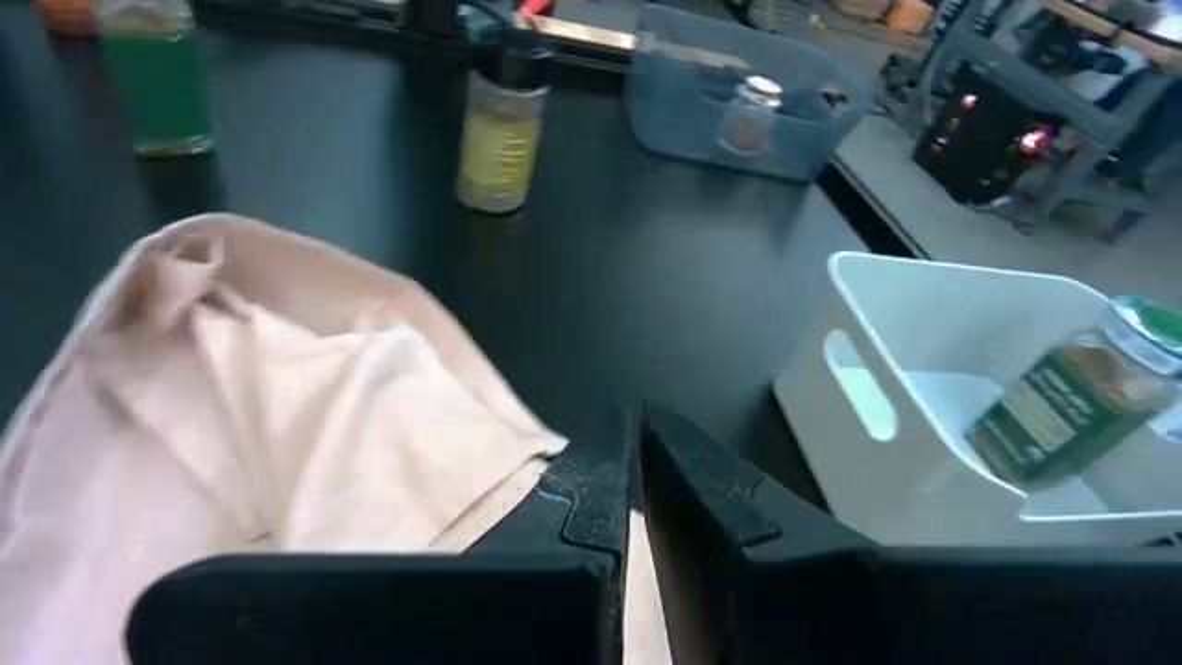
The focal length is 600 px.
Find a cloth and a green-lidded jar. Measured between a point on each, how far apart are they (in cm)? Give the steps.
Cloth: at (268, 409), depth ≈ 21.8 cm
Green-lidded jar: at (1097, 386), depth ≈ 27.9 cm
Offset across the image ≈ 35.7 cm
Depth offset = 27.9 - 21.8 = 6.1 cm
Distance = √(offset across the image² + depth offset²) = √(35.7² + 6.1²) = 36.2 cm
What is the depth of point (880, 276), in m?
0.315
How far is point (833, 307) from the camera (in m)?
0.283
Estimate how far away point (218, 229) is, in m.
0.240
